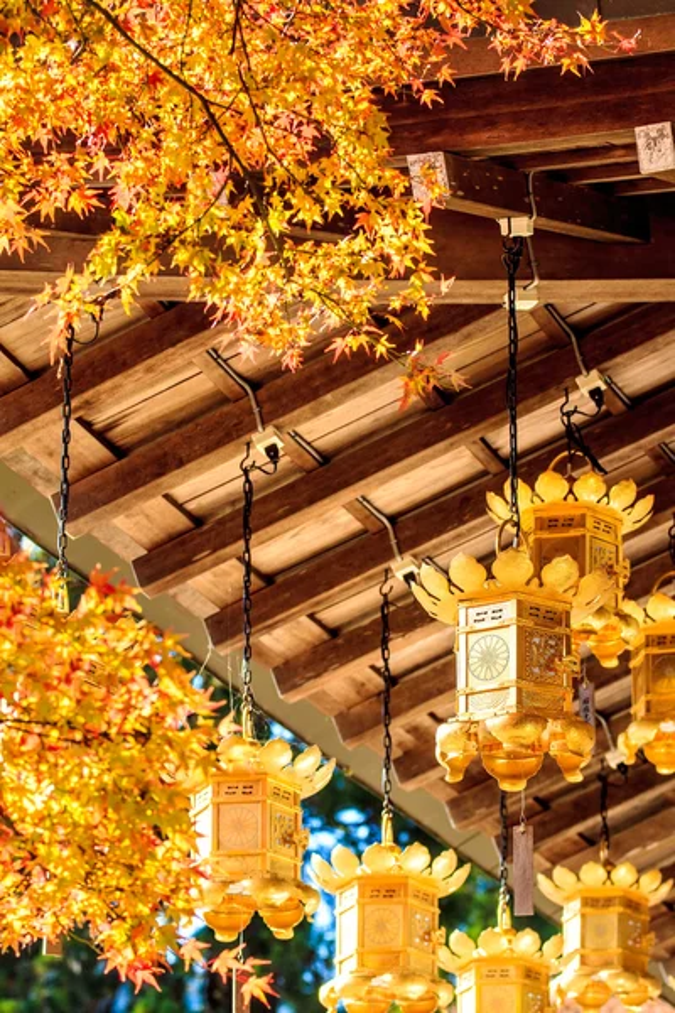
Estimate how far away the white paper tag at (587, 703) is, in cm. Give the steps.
Opposite edges: (586, 679), (588, 724)
Real size ≈ 13.5 cm
Apparent size = √((588 - 586)² + (724 - 679)²) = 45 px
Focal length ≈ 3090 px
Distance = focal length · real size / apparent size = 3090 · 13.5 / 45 = 927.0 cm
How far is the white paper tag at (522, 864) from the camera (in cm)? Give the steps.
Opposite edges: (522, 823), (522, 917)
Real size ≈ 30.1 cm
Apparent size = 917 - 823 = 94 px
Distance = focal length · real size / apparent size = 3090 · 30.1 / 94 = 989.5 cm
